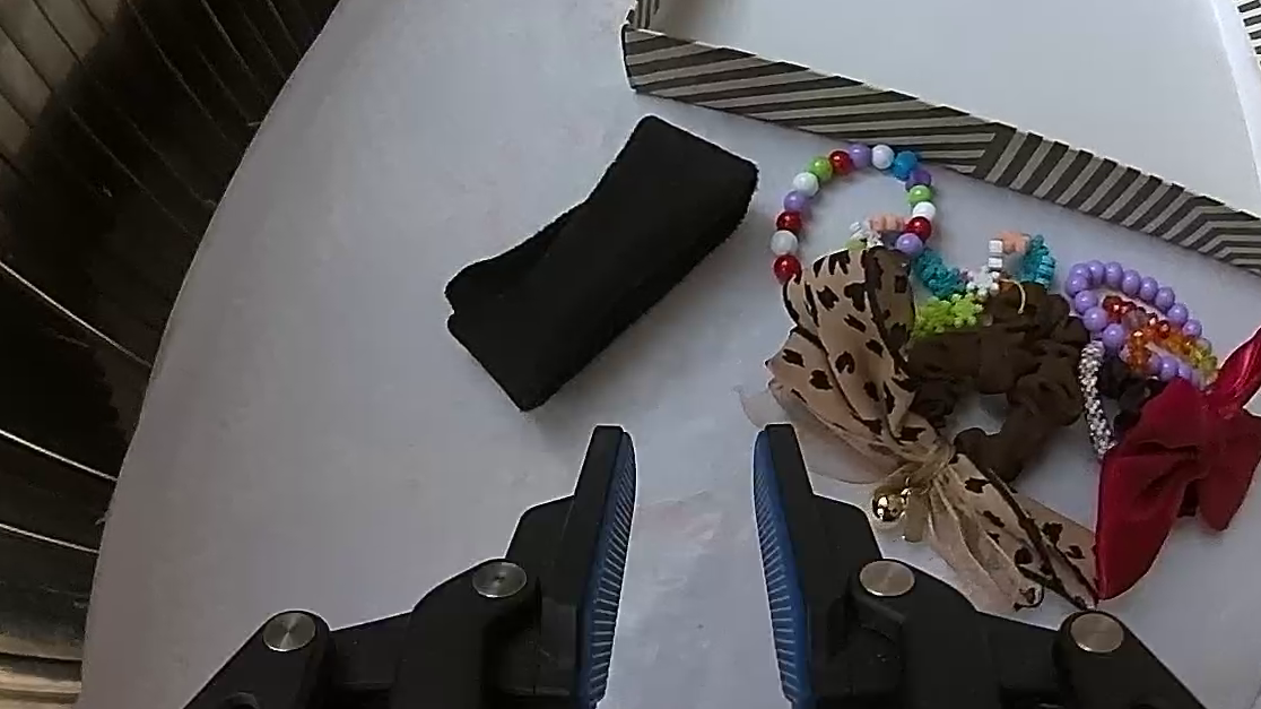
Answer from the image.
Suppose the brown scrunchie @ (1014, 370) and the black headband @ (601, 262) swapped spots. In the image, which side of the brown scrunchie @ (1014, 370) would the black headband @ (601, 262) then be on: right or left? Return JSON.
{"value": "right"}
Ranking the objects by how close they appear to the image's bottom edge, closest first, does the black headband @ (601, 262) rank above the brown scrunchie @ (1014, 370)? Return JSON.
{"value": "no"}
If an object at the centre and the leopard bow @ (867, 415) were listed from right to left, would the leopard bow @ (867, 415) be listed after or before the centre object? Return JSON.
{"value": "before"}
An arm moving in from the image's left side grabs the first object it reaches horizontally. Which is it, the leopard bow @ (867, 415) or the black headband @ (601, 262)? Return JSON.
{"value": "the black headband"}
